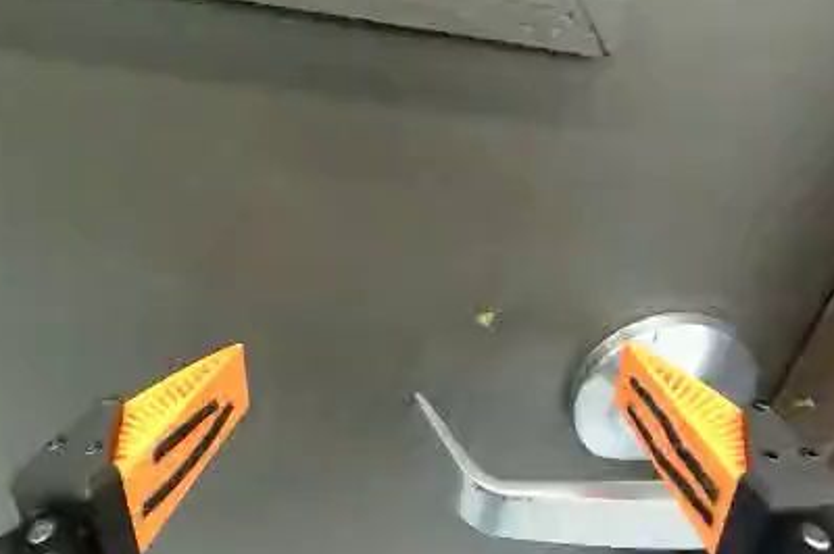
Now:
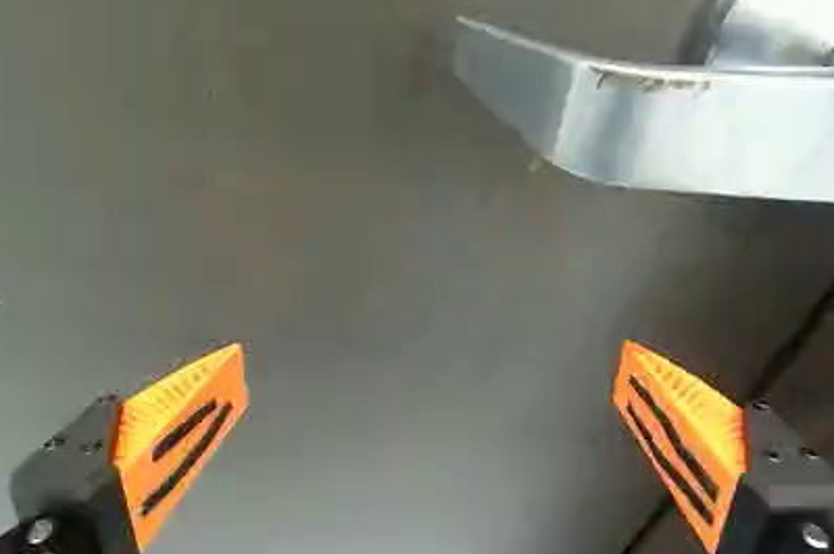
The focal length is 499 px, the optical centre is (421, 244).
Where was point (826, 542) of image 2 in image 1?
on the gripper
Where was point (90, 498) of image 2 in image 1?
on the gripper
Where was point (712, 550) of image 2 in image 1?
on the gripper
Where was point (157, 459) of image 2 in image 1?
on the gripper
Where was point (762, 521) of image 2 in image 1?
on the gripper
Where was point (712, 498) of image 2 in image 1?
on the gripper
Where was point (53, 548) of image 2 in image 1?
on the gripper
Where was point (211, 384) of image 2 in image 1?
on the gripper
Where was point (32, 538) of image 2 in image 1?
on the gripper
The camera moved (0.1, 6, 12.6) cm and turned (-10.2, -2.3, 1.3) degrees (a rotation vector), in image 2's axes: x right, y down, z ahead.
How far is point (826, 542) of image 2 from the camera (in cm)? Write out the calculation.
In image 1: it moves with the camera, so can't triangulate
Depth by eye ≈ 10.5 cm
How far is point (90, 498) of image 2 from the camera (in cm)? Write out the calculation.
In image 1: it moves with the camera, so can't triangulate
Depth by eye ≈ 10.9 cm
